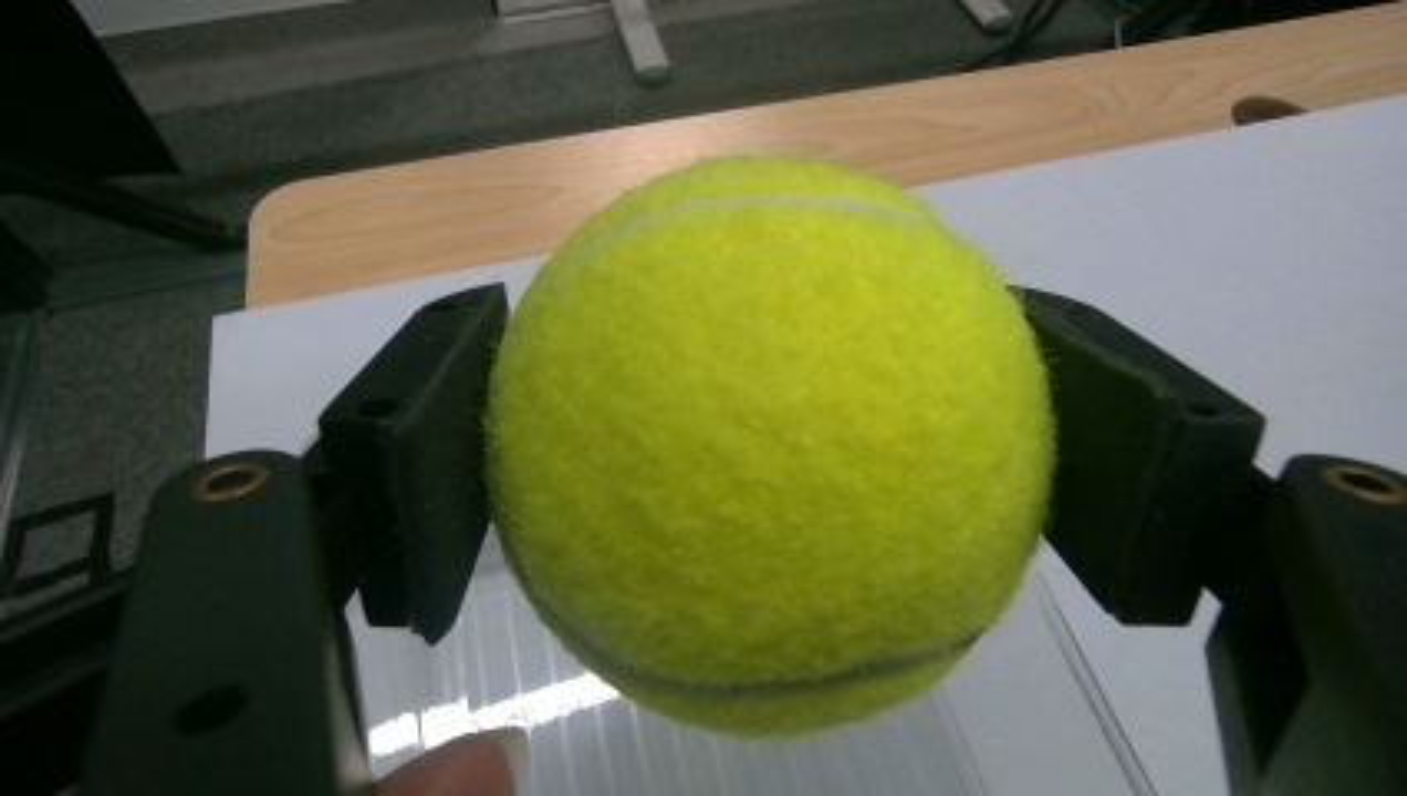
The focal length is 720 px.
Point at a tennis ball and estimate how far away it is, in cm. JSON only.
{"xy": [768, 416], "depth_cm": 7.2}
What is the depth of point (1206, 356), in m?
0.29
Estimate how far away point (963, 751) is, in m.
0.21
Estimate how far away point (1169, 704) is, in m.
0.22
